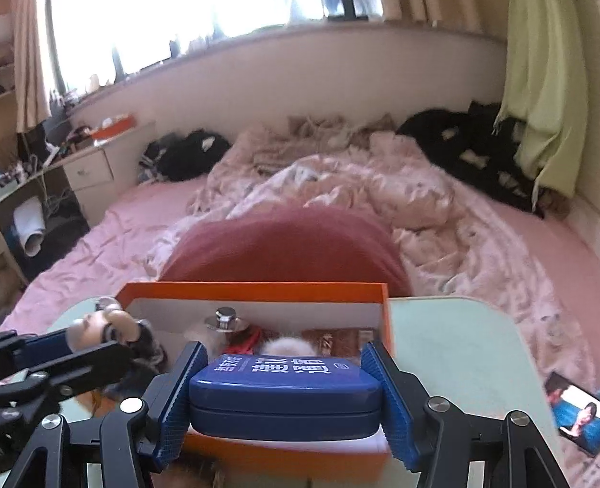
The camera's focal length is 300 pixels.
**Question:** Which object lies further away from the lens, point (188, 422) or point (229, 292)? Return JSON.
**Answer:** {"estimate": "point (229, 292)"}

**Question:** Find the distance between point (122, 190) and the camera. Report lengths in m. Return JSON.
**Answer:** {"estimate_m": 1.265}

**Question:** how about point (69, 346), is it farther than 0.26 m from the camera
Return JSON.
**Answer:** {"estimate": false}

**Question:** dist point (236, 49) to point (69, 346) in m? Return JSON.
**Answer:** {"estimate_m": 1.422}

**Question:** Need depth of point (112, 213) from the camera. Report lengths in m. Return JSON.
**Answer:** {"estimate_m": 1.079}

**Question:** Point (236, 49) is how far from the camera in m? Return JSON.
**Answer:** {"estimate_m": 1.145}

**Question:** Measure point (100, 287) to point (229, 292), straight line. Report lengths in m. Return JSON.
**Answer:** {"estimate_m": 0.676}

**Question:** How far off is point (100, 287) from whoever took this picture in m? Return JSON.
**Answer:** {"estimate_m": 0.687}

